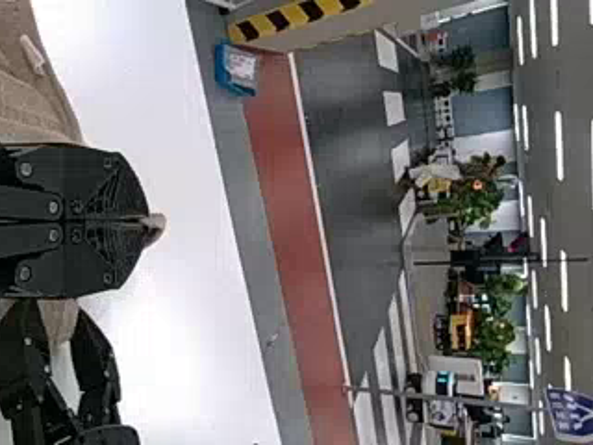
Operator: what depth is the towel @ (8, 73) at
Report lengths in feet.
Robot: about 1.1 ft
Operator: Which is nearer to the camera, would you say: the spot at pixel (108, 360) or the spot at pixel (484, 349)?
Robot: the spot at pixel (108, 360)
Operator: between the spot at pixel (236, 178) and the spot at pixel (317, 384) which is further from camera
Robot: the spot at pixel (317, 384)
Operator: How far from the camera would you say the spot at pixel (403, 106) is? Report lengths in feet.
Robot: about 26.8 ft
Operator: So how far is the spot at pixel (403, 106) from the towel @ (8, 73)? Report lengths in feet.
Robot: about 27.8 ft
